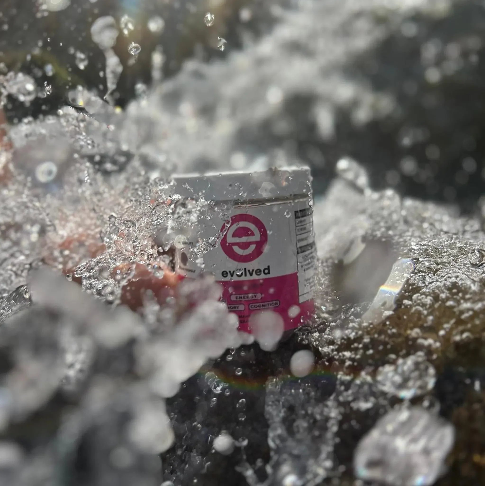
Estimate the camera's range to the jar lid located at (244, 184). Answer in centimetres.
39.0 cm
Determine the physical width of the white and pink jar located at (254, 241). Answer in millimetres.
88 mm
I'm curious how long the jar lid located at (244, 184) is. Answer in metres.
0.086 m
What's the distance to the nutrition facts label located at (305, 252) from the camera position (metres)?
0.412 m
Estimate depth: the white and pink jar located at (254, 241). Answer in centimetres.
39.2 cm
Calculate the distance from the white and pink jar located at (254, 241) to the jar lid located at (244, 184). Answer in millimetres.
35 mm
